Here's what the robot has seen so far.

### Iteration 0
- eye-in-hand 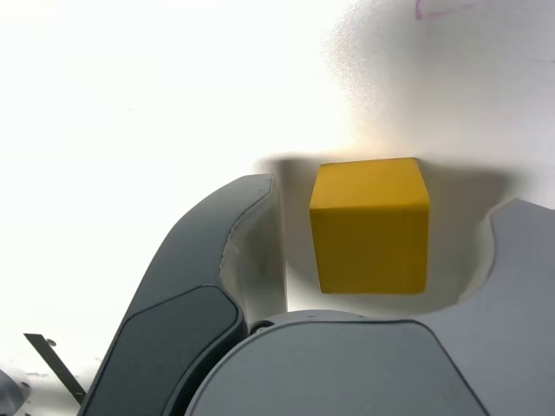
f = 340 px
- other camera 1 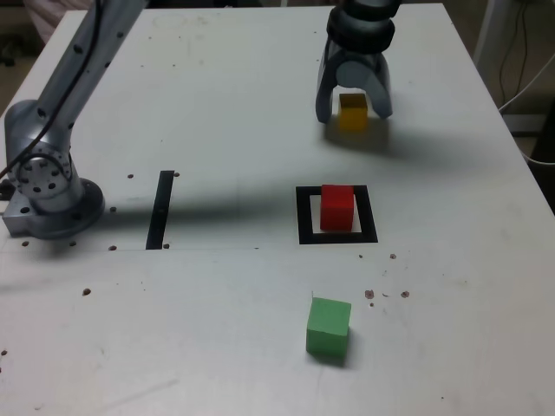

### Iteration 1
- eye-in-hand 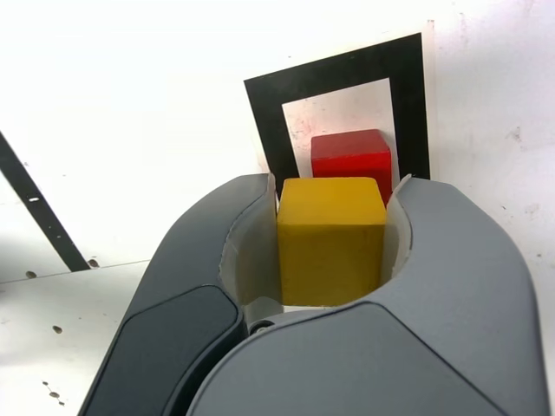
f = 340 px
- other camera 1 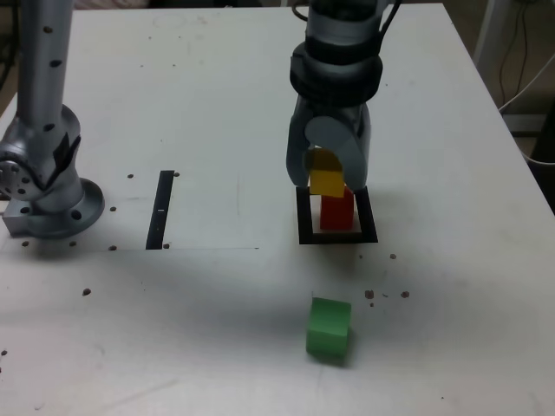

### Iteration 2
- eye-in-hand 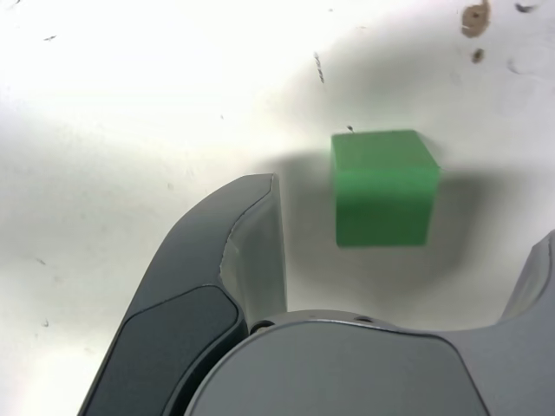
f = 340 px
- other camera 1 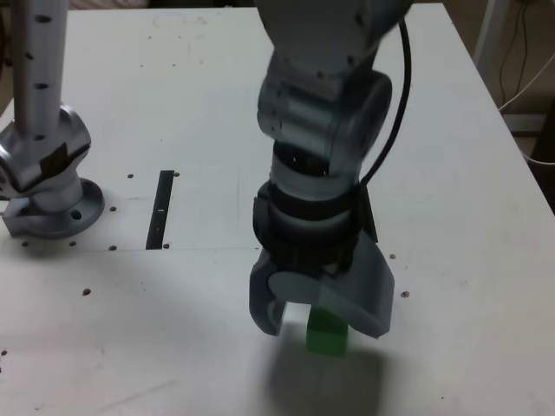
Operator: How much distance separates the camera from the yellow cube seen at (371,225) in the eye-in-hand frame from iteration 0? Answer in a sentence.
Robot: The distance from the camera to the yellow cube seen at (371,225) in the eye-in-hand frame from iteration 0 comes out to 11.5 cm.
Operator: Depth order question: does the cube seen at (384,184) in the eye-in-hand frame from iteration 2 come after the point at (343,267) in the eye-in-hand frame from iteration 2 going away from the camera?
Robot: No
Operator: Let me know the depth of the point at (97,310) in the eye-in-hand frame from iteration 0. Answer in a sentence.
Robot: The point at (97,310) in the eye-in-hand frame from iteration 0 lies at roughly 24.4 cm from the camera.
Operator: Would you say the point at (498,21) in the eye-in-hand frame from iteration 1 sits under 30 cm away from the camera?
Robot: Yes
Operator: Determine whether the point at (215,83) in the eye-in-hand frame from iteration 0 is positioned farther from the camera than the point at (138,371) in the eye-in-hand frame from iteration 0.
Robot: Yes
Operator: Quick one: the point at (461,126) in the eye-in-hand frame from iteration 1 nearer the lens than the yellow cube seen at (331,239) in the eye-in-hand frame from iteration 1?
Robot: No
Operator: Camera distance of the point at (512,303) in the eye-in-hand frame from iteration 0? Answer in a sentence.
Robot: From where the picture was taken, the point at (512,303) in the eye-in-hand frame from iteration 0 is about 6.1 cm away.
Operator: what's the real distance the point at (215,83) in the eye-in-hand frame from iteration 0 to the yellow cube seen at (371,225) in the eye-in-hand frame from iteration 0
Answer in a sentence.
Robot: A string stretched from the point at (215,83) in the eye-in-hand frame from iteration 0 to the yellow cube seen at (371,225) in the eye-in-hand frame from iteration 0 would measure 8.6 cm.
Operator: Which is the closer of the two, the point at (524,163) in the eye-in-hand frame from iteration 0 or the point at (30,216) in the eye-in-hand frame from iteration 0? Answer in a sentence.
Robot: Comparing how far the point at (524,163) in the eye-in-hand frame from iteration 0 and the point at (30,216) in the eye-in-hand frame from iteration 0 are from the camera, the nearer is the point at (524,163) in the eye-in-hand frame from iteration 0.
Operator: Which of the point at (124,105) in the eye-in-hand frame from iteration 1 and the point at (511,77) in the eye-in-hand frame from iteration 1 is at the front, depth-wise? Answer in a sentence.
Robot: Of the point at (124,105) in the eye-in-hand frame from iteration 1 and the point at (511,77) in the eye-in-hand frame from iteration 1, the camera is closer to the point at (511,77) in the eye-in-hand frame from iteration 1.
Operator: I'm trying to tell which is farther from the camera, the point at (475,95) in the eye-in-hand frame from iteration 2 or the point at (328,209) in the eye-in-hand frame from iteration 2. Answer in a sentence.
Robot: Between the point at (475,95) in the eye-in-hand frame from iteration 2 and the point at (328,209) in the eye-in-hand frame from iteration 2, the greater distance from the camera belongs to the point at (328,209) in the eye-in-hand frame from iteration 2.
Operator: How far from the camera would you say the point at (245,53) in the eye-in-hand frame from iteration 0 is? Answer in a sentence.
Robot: Measured from the camera, the point at (245,53) in the eye-in-hand frame from iteration 0 is 13.3 cm away.
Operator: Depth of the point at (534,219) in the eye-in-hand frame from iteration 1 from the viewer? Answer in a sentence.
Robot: The scene depth at the point at (534,219) in the eye-in-hand frame from iteration 1 is 21.5 cm.
